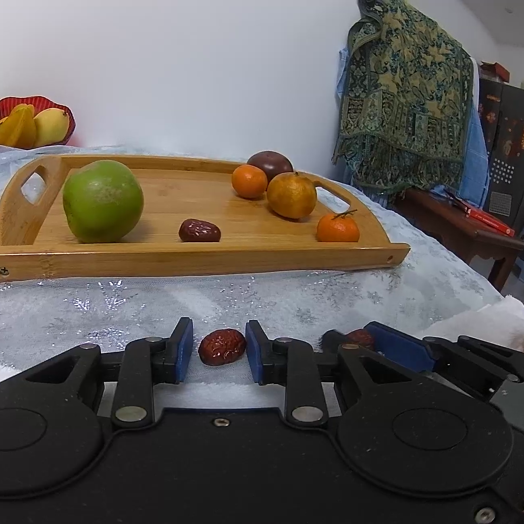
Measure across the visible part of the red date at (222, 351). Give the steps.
Real size ≈ 1.7 cm
Edges: (217, 330), (226, 364)
Size in pixels = √((226 - 217)² + (364 - 330)²) = 35 px
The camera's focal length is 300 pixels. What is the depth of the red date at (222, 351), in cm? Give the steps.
Depth = focal length × real size / size in pixels = 300 × 1.7 / 35 = 14.6 cm
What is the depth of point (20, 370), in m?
0.113
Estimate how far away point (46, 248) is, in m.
0.157
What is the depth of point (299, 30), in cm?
61.1
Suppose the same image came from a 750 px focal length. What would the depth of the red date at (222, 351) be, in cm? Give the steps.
Depth = focal length × real size / size in pixels = 750 × 1.7 / 35 = 36.4 cm
